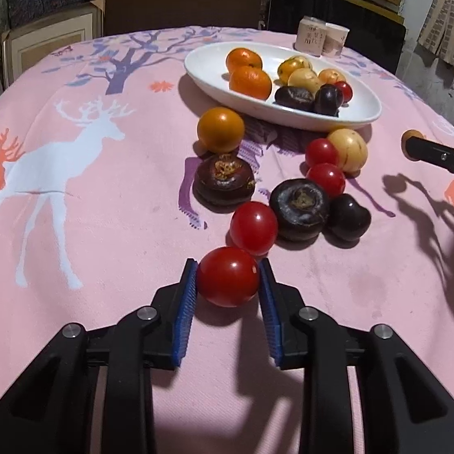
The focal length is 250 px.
1. what move in the camera's directions, left/right, up/down and forward/back, gets the orange fruit at column 220, row 130 to where the red tomato at column 228, row 276 is?
a. right: 0.01 metres, up: 0.09 metres, back: 0.08 metres
b. right: 0.01 metres, down: 0.09 metres, back: 0.08 metres
b
2. Is the width of the red tomato at column 228, row 276 greater than 0.063 metres?
a. No
b. Yes
a
3. I'm trying to figure out the layout here. Is the orange fruit at column 220, row 130 on the left or the right of the pale yellow fruit at column 348, row 150 in the photo?
a. right
b. left
b
4. Compared with the pale yellow fruit at column 348, row 150, is the red tomato at column 228, row 276 down or up in the picture?
a. up
b. down
b
